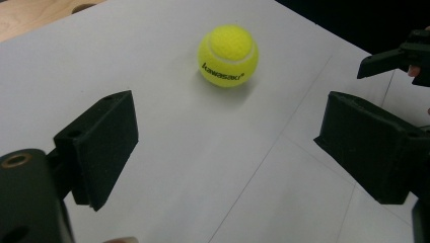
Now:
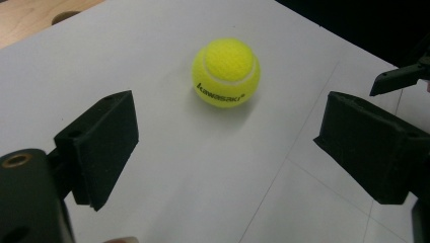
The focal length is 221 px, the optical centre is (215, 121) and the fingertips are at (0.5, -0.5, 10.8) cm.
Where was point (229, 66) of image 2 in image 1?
[231, 47]
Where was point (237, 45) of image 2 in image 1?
[239, 29]
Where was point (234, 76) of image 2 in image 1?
[235, 56]
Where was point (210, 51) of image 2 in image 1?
[214, 34]
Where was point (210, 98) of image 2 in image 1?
[213, 77]
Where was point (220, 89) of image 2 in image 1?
[223, 67]
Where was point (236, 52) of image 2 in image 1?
[238, 35]
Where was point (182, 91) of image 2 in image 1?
[187, 74]
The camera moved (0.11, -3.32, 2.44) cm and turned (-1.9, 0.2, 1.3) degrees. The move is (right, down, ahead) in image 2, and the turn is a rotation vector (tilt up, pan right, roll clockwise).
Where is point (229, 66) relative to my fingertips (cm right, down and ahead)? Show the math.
Same point in image 1: (231, 47)
Lens distortion: small
Corrected for the turn = (231, 47) rotated by (1.9, -0.2, -1.3) degrees = (229, 38)
Disparity in y = 38 − 66 = -28 px
Pixels from centre = 38 − 121 = -83 px
Depth = (focal length × move down − pixels from centre × move ahead) ÷ disparity = (221 × (-3.32) − (-83) × 2.44) ÷ (-28) = (-733.72 − (-202.52)) ÷ (-28) = -531.2 ÷ (-28) = 19.0 cm
Right of the camera = (x − centre x) × depth ÷ focal length = (229 − 215) × 19.0 ÷ 221 = 1.2 cm
Down from the camera = (y − centre y) × depth ÷ focal length = (66 − 121) × 19.0 ÷ 221 = -4.7 cm
From the fingertips = (right, down, depth) − fingertips = (1.2, -4.7, 19.0) − (0.5, -0.5, 10.8) = (0.7, -4.2, 8.2) cm
Between the fingers? no
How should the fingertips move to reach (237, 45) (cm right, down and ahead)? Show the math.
Same point in image 1: (239, 29)
Lens distortion: small
Corrected for the turn = (239, 29) rotated by (1.9, -0.2, -1.3) degrees = (236, 20)
Disparity in y = 20 − 45 = -25 px
Pixels from centre = 20 − 121 = -101 px
Depth = (focal length × move down − pixels from centre × move ahead) ÷ disparity = (221 × (-3.32) − (-101) × 2.44) ÷ (-25) = (-733.72 − (-246.44)) ÷ (-25) = -487.28 ÷ (-25) = 19.5 cm
Right of the camera = (x − centre x) × depth ÷ focal length = (237 − 215) × 19.5 ÷ 221 = 1.9 cm
Down from the camera = (y − centre y) × depth ÷ focal length = (45 − 121) × 19.5 ÷ 221 = -6.7 cm
From the fingertips = (right, down, depth) − fingertips = (1.9, -6.7, 19.5) − (0.5, -0.5, 10.8) = (1.4, -6.2, 8.7) cm
Between the fingers? no
